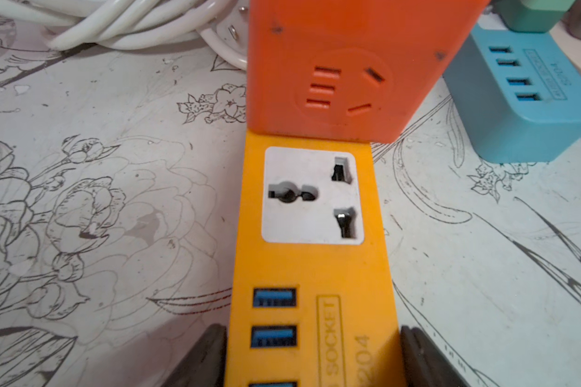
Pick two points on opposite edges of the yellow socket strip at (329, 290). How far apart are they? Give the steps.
Physical size ~ 4.4 cm
Opposite edges: (232, 290), (392, 290)
Apparent size = 392 - 232 = 160 px
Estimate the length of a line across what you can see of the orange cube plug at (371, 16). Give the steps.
Physical size ~ 5.6 cm
Opposite edges: (249, 12), (476, 20)
Apparent size = sqrt((476 - 249)**2 + (20 - 12)**2) = 227 px
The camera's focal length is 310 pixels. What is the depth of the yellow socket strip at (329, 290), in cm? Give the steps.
Distance from the camera = focal length * physical size / apparent size = 310 * 4.4 / 160 = 8.5 cm
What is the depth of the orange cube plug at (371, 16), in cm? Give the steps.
Distance from the camera = focal length * physical size / apparent size = 310 * 5.6 / 227 = 7.6 cm
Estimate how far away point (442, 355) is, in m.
0.075
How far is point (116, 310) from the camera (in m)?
0.110
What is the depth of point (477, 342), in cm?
11.7
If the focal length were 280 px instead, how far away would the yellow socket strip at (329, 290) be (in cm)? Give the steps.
Distance from the camera = focal length * physical size / apparent size = 280 * 4.4 / 160 = 7.7 cm
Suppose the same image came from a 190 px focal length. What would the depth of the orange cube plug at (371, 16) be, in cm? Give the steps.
Distance from the camera = focal length * physical size / apparent size = 190 * 5.6 / 227 = 4.7 cm
